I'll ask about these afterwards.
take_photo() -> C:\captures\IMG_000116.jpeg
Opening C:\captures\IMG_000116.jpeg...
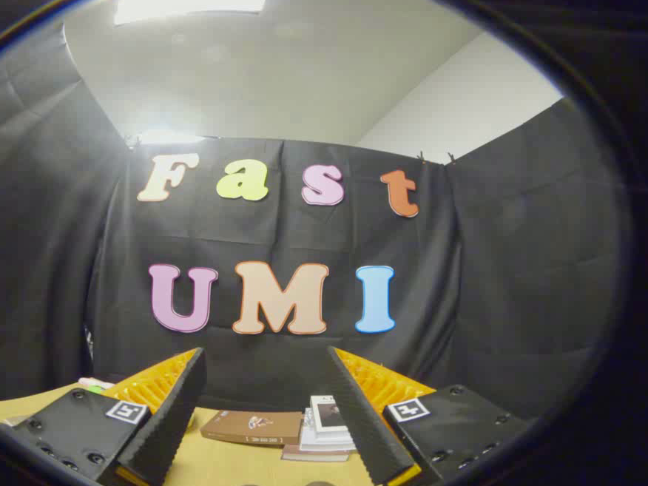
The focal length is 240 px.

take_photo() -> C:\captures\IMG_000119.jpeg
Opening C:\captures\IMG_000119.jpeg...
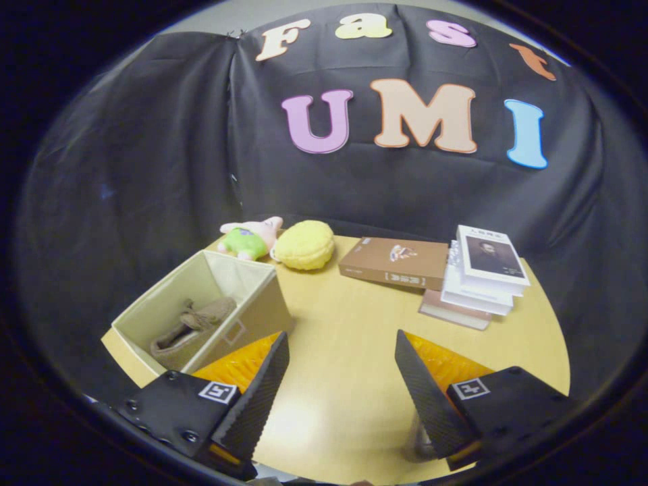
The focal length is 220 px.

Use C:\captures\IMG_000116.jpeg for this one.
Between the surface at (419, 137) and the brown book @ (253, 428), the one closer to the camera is the brown book @ (253, 428).
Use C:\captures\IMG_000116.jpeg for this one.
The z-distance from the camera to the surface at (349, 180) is 112.7cm.
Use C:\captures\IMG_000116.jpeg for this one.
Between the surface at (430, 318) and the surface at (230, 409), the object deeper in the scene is the surface at (430, 318).
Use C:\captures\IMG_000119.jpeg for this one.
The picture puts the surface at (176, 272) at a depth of 35.4cm.
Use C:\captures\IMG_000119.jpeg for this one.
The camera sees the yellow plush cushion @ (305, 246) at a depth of 56.3cm.
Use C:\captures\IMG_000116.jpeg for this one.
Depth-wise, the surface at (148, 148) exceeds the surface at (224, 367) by 30.4cm.
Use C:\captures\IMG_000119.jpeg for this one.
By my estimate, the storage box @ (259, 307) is 31.4cm from the camera.
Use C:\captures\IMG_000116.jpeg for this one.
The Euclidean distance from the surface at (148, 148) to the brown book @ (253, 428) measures 160.4cm.
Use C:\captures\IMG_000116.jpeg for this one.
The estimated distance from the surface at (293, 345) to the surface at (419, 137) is 193.3cm.
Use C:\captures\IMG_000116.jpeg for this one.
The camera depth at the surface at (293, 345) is 81.6cm.
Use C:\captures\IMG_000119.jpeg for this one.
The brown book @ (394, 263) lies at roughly 50.9cm from the camera.
